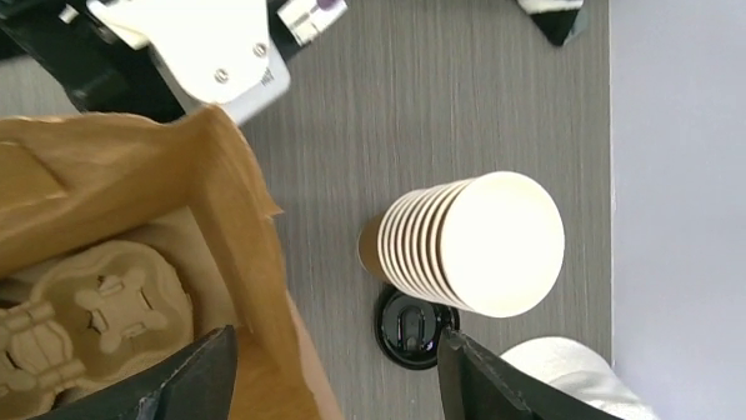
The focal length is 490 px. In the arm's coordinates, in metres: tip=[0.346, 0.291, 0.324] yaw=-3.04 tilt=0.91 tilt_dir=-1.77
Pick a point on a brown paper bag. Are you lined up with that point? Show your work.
Brown paper bag: at (39, 190)
Where the gripper would land if lowered vertically: (225, 299)
Gap right in the image ≈ -0.088 m
Gap up in the image ≈ 0.048 m
Image right, in the arm's axes = (cos(yaw), sin(yaw)) = (cos(-3.04), sin(-3.04)) = (-0.995, -0.101)
Image up, in the arm's axes = (-sin(yaw), cos(yaw)) = (0.101, -0.995)
Move = gap right × image right + gap up × image up = -0.088 × (-0.995, -0.101) + 0.048 × (0.101, -0.995) = (0.092, -0.039) m
New position = tip + move = (0.346, 0.291) + (0.092, -0.039) = (0.438, 0.252) m
Length of the move = √(0.092² + (-0.039)²) = 0.100 m
Lined up (within 0.02 m)? 0.100 ≥ 0.02, so no
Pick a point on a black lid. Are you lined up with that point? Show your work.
Black lid: at (409, 323)
Where the gripper would land if lowered vertically: (225, 299)
Gap right in the image ≈ 0.180 m
Gap up in the image ≈ -0.026 m
Image right, in the arm's axes = (cos(yaw), sin(yaw)) = (cos(-3.04), sin(-3.04)) = (-0.995, -0.101)
Image up, in the arm's axes = (-sin(yaw), cos(yaw)) = (0.101, -0.995)
Move = gap right × image right + gap up × image up = 0.180 × (-0.995, -0.101) + (-0.026) × (0.101, -0.995) = (-0.182, 0.008) m
New position = tip + move = (0.346, 0.291) + (-0.182, 0.008) = (0.164, 0.299) m
Length of the move = √((-0.182)² + 0.008²) = 0.182 m
Lined up (within 0.02 m)? 0.182 ≥ 0.02, so no
